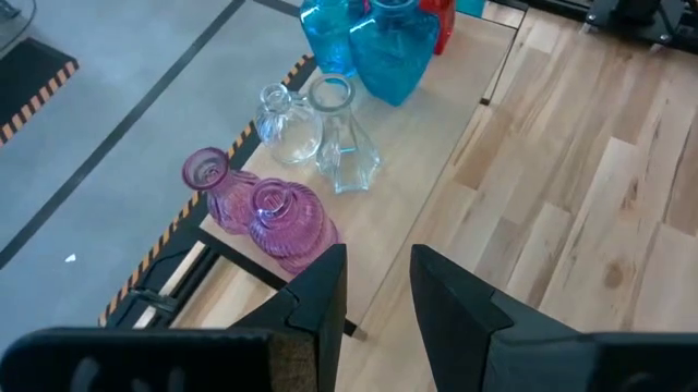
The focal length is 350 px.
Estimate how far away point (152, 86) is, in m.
1.792
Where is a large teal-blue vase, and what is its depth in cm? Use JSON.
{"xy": [394, 36], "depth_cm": 32.6}
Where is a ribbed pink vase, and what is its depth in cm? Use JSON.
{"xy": [295, 234], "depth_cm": 25.9}
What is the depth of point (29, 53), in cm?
197.6
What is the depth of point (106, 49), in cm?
193.2
